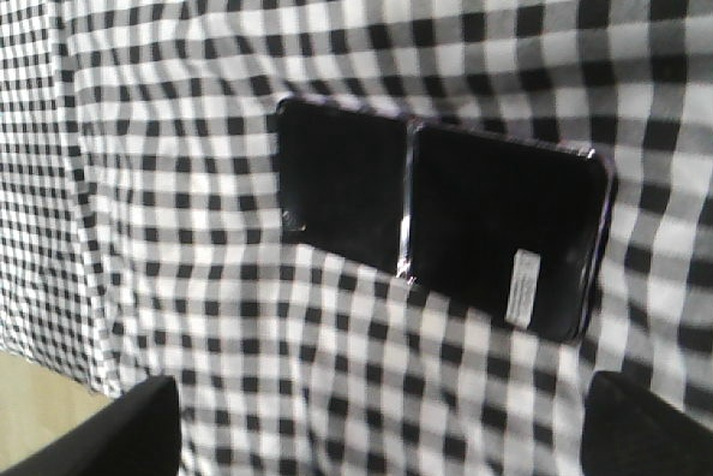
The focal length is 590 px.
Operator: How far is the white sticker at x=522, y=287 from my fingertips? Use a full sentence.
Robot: The white sticker at x=522, y=287 sits 0.126 metres from the gripper's fingertips.
